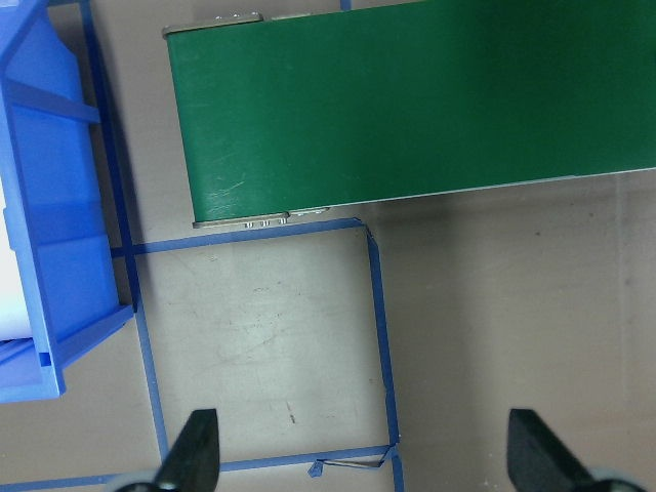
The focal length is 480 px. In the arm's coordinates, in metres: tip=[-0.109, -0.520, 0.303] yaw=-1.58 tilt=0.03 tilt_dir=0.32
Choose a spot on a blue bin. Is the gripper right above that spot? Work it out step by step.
Blue bin: pixel (72, 310)
Spot straight below the gripper: (348, 279)
Error right in the image ~ -0.227 m
Error up in the image ~ -0.007 m
Image right, in the arm's axes = (cos(yaw), sin(yaw)) = (cos(-1.58), sin(-1.58)) = (-0.009, -1.000)
Image up, in the arm's axes = (-sin(yaw), cos(yaw)) = (1.000, -0.009)
Move = error right * image right + error up * image up = -0.227 * (-0.009, -1.000) + (-0.007) * (1.000, -0.009) = (-0.005, 0.227) m
New position = tip + move = (-0.109, -0.520) + (-0.005, 0.227) = (-0.114, -0.293) m
Length of the move = sqrt((-0.005)**2 + 0.227**2) = 0.227 m
Lined up (within 0.02 m)? 0.227 >= 0.02, so no
